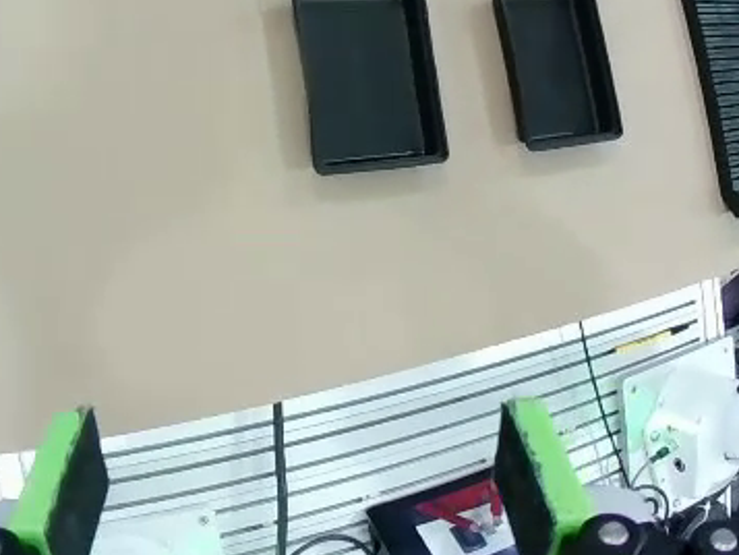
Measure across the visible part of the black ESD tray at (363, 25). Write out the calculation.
Actual size ≈ 12.9 cm
Edges: (306, 78), (433, 62)
Size in pixels = sqrt((433 - 306)^2 + (78 - 62)^2) = 128 px
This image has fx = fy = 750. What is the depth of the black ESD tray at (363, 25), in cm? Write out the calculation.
Depth = focal length * actual size / size in pixels = 750 * 12.9 / 128 = 75.6 cm
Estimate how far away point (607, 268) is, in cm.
80.2
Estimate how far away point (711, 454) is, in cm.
87.6
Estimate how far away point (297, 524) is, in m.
0.805
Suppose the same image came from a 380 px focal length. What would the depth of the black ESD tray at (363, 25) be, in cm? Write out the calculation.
Depth = focal length * actual size / size in pixels = 380 * 12.9 / 128 = 38.3 cm
